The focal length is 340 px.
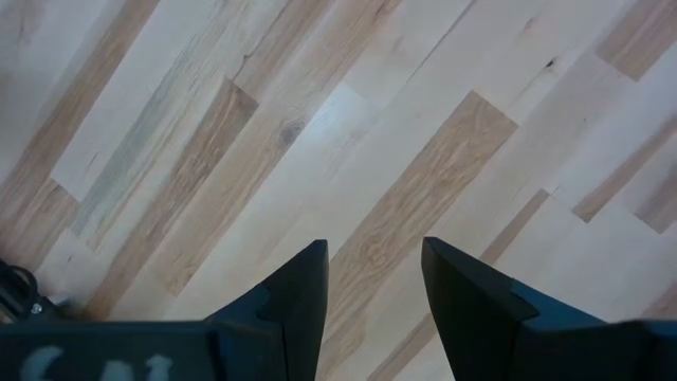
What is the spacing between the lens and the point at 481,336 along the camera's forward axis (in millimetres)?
70

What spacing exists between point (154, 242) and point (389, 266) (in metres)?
0.22

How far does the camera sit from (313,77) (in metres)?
0.28

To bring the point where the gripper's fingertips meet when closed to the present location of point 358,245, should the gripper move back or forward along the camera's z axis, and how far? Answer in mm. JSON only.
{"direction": "forward", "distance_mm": 180}

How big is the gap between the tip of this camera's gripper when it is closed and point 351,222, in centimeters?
17.9

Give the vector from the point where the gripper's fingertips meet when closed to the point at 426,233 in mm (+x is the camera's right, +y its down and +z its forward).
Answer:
(60, 13, 170)

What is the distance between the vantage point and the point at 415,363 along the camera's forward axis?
28.8cm

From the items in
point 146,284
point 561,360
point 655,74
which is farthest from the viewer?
point 146,284

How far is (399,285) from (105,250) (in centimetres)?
28.0

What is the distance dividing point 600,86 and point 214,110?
30.9cm

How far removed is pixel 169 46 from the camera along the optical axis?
0.30 m

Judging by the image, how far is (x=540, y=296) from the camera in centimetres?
6.7

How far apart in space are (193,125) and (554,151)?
11.85 inches

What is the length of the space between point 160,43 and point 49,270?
9.85 inches

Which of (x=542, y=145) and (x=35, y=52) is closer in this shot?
(x=542, y=145)

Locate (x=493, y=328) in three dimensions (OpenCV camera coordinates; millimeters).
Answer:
(29, 26, 65)

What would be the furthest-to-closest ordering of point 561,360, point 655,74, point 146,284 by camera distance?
point 146,284
point 655,74
point 561,360

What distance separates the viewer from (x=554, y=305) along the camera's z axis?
0.207 ft

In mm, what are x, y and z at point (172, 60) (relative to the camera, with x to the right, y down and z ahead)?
(-151, -119, 304)

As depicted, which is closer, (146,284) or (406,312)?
(406,312)

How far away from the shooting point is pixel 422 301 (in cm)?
28.4

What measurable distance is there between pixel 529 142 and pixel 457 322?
0.748ft

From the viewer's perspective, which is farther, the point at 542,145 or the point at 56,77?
the point at 56,77

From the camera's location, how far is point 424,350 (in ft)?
0.94

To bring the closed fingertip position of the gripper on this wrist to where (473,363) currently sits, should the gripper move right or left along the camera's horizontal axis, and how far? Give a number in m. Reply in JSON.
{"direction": "right", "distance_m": 0.018}

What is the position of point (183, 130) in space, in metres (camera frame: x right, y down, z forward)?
(-0.142, -0.057, 0.307)

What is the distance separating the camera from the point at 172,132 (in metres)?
0.31
